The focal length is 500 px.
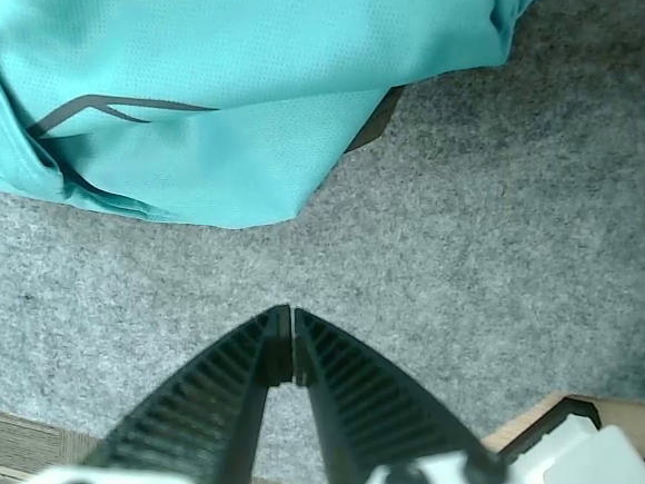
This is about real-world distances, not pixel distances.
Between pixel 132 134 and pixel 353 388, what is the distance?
128 mm

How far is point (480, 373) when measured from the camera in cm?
24.0

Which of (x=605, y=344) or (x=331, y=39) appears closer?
(x=331, y=39)

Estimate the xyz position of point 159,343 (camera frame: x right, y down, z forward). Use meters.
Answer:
(-0.084, 0.052, 0.259)

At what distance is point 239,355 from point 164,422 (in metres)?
0.025

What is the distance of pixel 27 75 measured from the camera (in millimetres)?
156

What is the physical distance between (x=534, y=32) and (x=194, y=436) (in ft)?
0.625

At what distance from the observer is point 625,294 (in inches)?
8.75

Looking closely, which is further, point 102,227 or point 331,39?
point 102,227

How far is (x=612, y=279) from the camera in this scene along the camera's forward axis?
22.1 cm

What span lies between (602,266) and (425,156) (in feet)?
0.291

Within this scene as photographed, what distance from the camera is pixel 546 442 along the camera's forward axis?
0.786 feet

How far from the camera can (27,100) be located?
160 millimetres

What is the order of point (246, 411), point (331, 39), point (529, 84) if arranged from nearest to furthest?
1. point (246, 411)
2. point (331, 39)
3. point (529, 84)

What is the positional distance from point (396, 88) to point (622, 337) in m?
0.147

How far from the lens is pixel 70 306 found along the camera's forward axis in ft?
0.853

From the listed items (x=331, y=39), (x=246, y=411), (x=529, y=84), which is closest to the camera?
(x=246, y=411)

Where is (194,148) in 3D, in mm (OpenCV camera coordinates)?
(-49, -35, 189)

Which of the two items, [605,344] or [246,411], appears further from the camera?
[605,344]

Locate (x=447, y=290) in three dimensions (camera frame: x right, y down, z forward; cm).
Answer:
(5.7, 2.2, 23.1)

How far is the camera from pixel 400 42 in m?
0.146

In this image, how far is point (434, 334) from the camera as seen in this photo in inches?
9.37

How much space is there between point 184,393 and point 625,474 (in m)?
0.171
